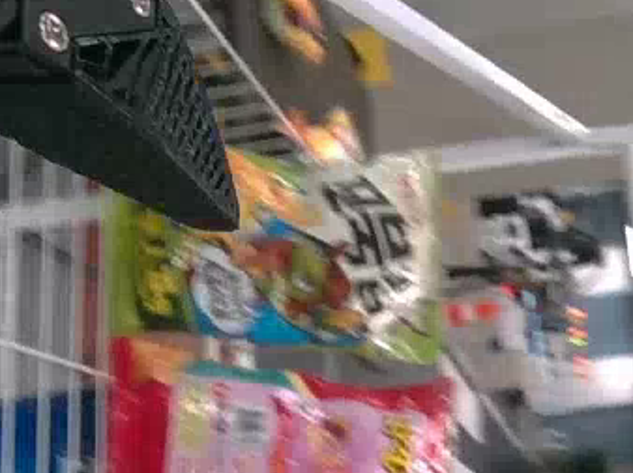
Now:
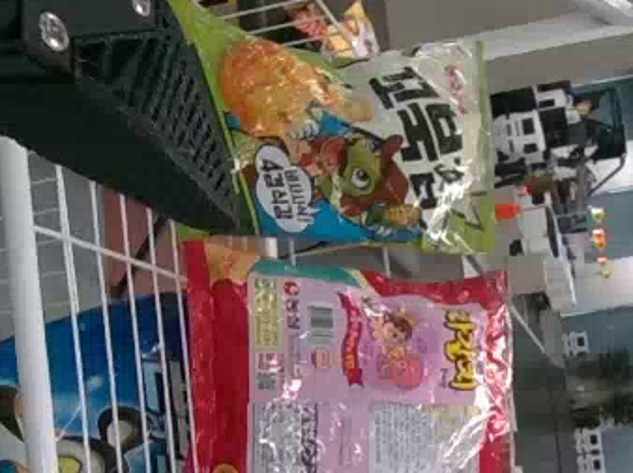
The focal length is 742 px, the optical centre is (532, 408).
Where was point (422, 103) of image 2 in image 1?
[372, 211]
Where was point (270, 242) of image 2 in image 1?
[208, 341]
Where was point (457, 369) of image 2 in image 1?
out of view
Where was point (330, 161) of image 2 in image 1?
[273, 264]
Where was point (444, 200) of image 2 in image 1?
[390, 307]
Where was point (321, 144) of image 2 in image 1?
[265, 247]
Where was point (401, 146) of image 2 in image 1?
[348, 252]
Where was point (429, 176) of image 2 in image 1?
[375, 282]
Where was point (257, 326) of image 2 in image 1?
[180, 428]
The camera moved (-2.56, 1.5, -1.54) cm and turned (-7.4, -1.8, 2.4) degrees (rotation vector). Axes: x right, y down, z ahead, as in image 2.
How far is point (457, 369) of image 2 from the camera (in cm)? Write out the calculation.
Same point in image 1: out of view, so can't triangulate
Depth by eye ≈ 52.9 cm
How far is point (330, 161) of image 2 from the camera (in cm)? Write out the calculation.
Same point in image 1: (273, 264)
Lens distortion: small
Without the rotation = (273, 264) rotated by (7.4, 1.8, -2.4) degrees = (283, 175)
Parallax in x = 283 - 330 = -47 px
Pixels from centre = 283 - 532 = -249 px
Depth = (focal length × move right - pixels from centre × move ahead) / parallax = (742 × (-2.56) - (-249) × (-1.54)) / (-47) = (-1899.52 - 383.46) / (-47) = -2282.98 / (-47) = 48.6 cm
